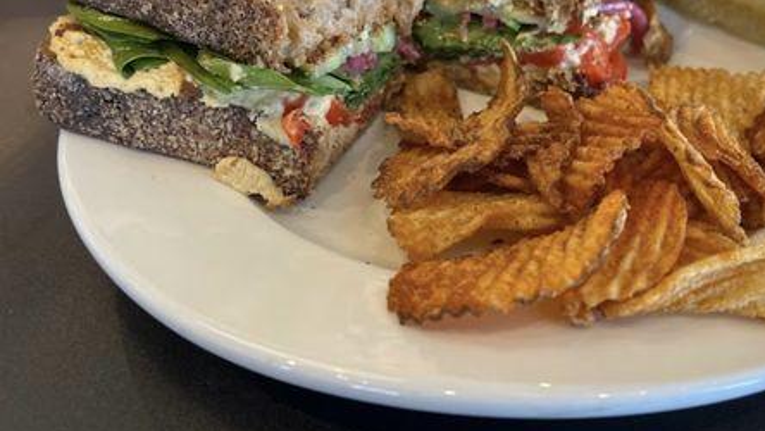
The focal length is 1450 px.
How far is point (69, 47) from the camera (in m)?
0.467
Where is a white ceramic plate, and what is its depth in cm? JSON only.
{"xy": [479, 362], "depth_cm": 36.2}
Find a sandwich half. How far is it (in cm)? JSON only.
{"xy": [221, 40], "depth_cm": 45.5}
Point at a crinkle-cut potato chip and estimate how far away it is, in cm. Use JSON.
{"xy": [509, 269], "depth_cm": 37.0}
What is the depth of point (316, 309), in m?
0.380
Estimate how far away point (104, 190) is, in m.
0.421
